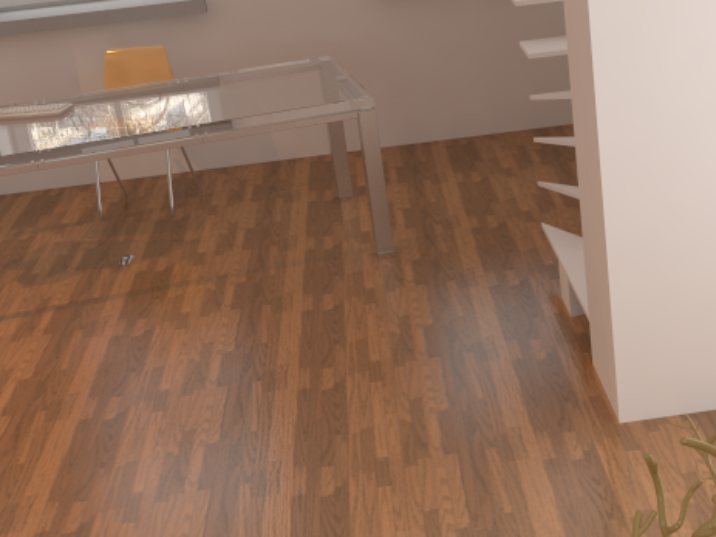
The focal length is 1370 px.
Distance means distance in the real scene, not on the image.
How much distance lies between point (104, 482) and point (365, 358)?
1146 millimetres

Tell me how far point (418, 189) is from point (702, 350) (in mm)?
3098

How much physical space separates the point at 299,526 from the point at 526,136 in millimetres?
4345

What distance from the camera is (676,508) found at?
3956 millimetres

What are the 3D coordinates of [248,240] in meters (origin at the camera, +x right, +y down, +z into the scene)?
(-0.54, -0.14, 6.88)

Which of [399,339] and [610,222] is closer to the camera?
[610,222]

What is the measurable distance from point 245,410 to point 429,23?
3.65 meters

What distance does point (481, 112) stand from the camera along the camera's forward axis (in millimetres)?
8179

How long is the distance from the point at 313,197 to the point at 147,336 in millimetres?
1852

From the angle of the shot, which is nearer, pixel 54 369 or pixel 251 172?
pixel 54 369

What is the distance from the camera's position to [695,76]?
4118 millimetres

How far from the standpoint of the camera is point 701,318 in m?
4.38

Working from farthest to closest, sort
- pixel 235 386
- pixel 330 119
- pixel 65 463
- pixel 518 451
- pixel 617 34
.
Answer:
pixel 330 119
pixel 235 386
pixel 65 463
pixel 518 451
pixel 617 34

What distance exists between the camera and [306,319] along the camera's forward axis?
5.78 meters

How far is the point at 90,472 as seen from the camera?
4.73m

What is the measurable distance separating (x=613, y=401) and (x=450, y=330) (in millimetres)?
1020

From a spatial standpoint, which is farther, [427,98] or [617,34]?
[427,98]

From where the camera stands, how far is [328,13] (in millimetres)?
7973

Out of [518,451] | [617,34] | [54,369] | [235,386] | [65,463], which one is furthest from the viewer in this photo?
[54,369]

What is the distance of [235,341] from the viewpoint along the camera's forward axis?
566 cm

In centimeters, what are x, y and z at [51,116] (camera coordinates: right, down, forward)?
(-141, -70, 658)

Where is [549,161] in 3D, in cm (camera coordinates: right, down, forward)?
(106, -59, 751)

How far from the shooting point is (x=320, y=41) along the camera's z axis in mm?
8023
